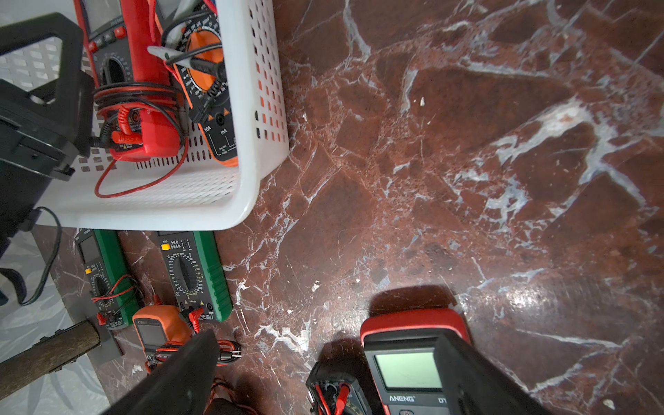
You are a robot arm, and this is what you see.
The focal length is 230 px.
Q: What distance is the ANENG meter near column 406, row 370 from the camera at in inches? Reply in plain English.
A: Around 7.8 inches.
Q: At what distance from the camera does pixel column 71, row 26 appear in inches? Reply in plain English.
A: Its depth is about 6.7 inches.
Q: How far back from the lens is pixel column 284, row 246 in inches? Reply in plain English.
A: Estimated at 10.4 inches.
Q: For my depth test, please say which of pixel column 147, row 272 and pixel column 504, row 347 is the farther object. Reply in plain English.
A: Pixel column 147, row 272 is further.
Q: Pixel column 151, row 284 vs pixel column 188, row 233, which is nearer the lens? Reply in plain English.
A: The closer one is pixel column 188, row 233.
